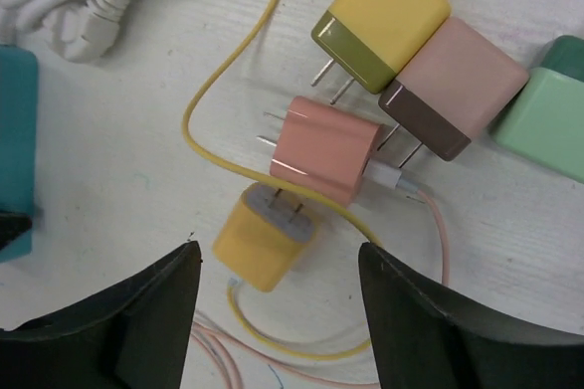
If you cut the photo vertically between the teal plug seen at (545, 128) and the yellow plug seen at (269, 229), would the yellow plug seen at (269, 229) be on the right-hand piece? no
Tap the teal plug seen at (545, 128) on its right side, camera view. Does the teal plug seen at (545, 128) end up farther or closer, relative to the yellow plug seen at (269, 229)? closer
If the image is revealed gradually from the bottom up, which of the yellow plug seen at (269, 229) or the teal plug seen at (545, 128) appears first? the yellow plug
